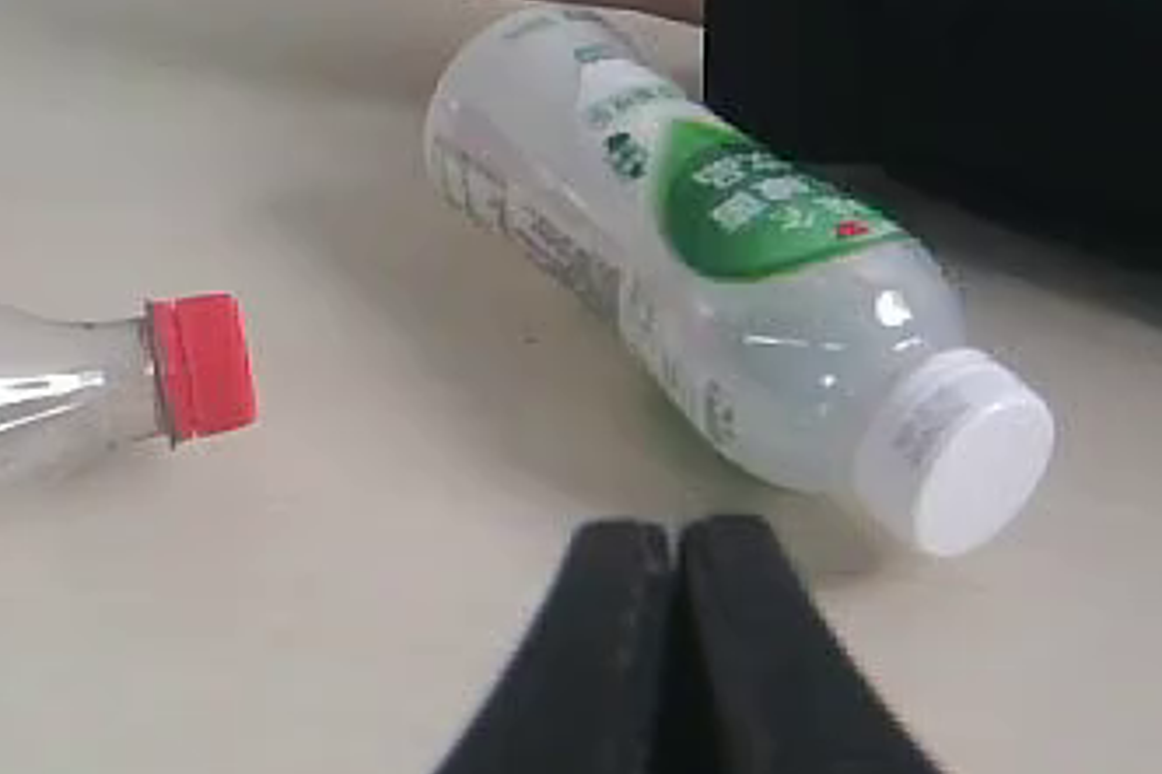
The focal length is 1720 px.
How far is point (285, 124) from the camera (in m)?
0.524
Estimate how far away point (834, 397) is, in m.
0.358
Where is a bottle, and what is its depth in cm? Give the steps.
Pixel: (785, 313)
Endpoints: (653, 374), (827, 187)
Size in pixels = √((827 − 653)² + (374 − 187)²) = 255 px
Real size ≈ 5.7 cm
Distance = focal length × real size / size in pixels = 1720 × 5.7 / 255 = 38.4 cm
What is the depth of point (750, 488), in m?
0.400
